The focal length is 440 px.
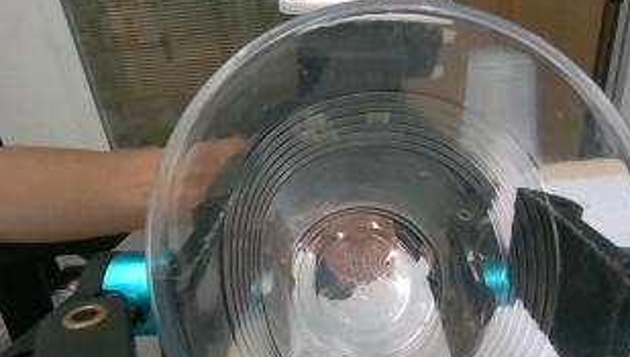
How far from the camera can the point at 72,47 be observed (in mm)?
2119

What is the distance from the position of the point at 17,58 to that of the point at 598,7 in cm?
252.0

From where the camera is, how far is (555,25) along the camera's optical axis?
66.13 inches

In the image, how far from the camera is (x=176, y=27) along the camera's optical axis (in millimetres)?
2001

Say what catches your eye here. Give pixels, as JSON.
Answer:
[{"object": "cup", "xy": [406, 233]}]

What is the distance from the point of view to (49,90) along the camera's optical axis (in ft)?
7.27

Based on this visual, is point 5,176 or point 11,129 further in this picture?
point 11,129

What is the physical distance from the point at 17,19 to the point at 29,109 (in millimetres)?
423

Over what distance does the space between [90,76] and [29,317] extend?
73.17 inches

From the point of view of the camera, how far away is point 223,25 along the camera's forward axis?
78.11 inches

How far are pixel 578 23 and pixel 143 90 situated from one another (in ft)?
6.18

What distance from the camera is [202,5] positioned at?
76.77 inches

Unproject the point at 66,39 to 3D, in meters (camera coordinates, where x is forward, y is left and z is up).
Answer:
(2.106, 1.138, 0.634)

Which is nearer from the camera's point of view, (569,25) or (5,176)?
(5,176)

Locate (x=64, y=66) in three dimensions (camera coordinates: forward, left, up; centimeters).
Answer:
(216.1, 118.0, 52.7)

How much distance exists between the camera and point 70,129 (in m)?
2.29

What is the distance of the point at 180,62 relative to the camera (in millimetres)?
2073
